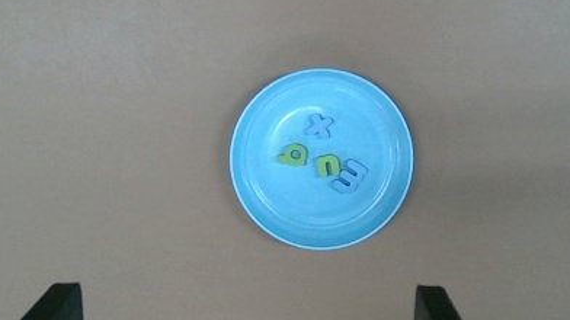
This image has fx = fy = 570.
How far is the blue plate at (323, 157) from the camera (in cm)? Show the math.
True span ~ 19.9 cm
Edges: (230, 159), (412, 159)
Span in pixels = 412 - 230 = 182 px
Distance from the camera = focal length * true span / span in pixels = 570 * 19.9 / 182 = 62.3 cm
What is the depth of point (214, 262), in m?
0.65
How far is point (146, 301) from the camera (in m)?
0.66
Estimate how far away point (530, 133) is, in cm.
63.6
